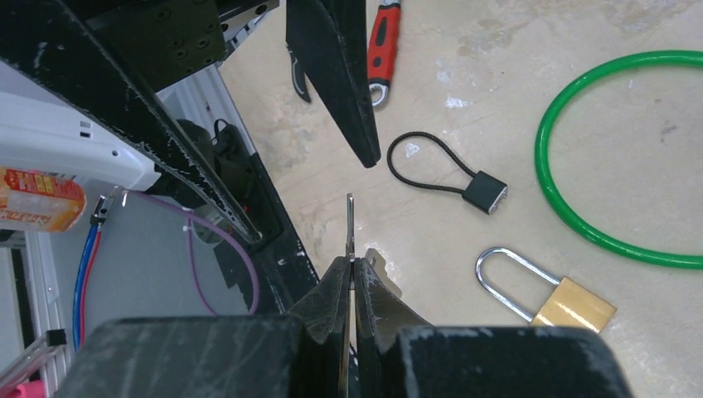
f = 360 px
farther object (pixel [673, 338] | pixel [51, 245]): pixel [51, 245]
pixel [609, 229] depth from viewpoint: 31.6cm
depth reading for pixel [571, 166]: 33.8cm
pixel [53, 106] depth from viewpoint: 31.2cm
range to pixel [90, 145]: 32.4cm
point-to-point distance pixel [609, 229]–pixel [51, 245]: 92.7cm
